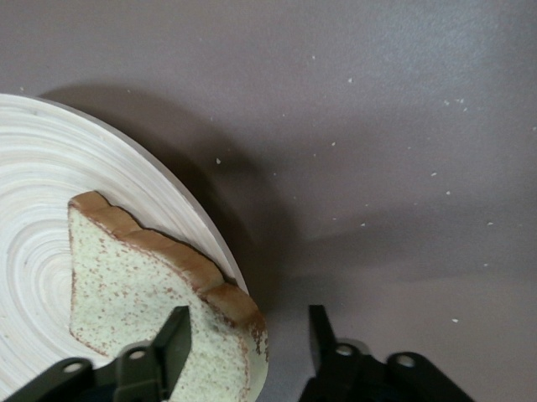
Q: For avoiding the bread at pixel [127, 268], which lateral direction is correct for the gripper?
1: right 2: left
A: 1
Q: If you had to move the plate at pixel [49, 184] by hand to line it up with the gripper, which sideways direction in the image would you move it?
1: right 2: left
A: 1
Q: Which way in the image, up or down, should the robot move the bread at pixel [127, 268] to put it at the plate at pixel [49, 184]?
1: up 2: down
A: 1
